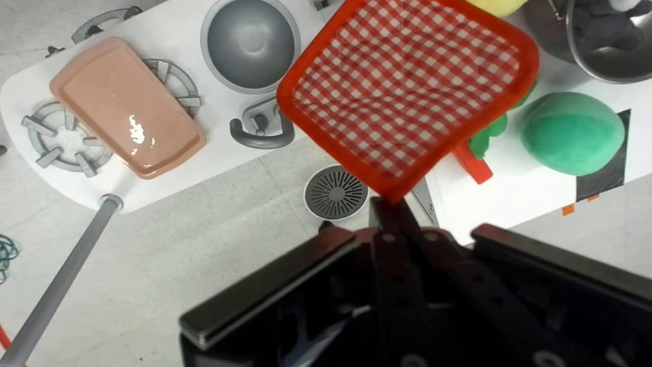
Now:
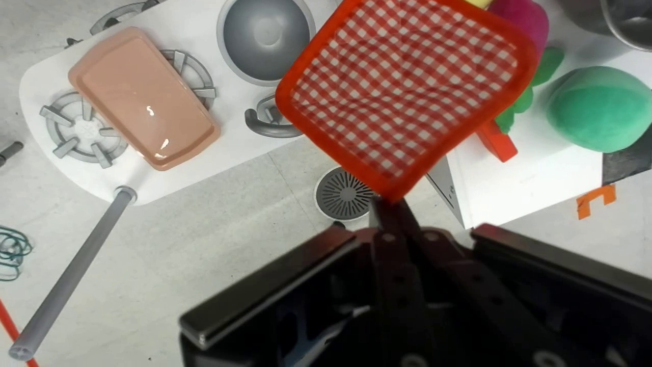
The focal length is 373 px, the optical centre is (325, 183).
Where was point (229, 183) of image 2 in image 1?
[218, 184]
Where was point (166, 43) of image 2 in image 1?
[149, 52]
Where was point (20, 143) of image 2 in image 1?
[4, 147]
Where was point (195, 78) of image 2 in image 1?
[179, 87]
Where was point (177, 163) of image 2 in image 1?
[162, 172]
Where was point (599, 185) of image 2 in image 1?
[573, 201]
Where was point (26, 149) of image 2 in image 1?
[9, 153]
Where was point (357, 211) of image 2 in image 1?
[346, 211]
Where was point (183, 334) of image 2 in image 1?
on the gripper
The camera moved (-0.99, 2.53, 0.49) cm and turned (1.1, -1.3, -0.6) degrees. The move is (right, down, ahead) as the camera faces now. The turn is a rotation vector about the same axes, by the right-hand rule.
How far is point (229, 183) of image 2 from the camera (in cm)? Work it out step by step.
Same point in image 1: (218, 184)
Lens distortion: small
With the camera's turn undone = (218, 184) rotated by (-1.1, 1.3, 0.6) degrees = (227, 190)
Shift in y = 190 - 183 = 7 px, too small to triangulate
Depth by eye ≈ 126.2 cm
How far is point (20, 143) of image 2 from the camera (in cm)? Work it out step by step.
Same point in image 1: (4, 147)
Lens distortion: small
With the camera's turn undone = (4, 147) rotated by (-1.1, 1.3, 0.6) degrees = (19, 152)
Shift in y = 152 - 143 = 9 px, too small to triangulate
Depth by eye ≈ 112.0 cm
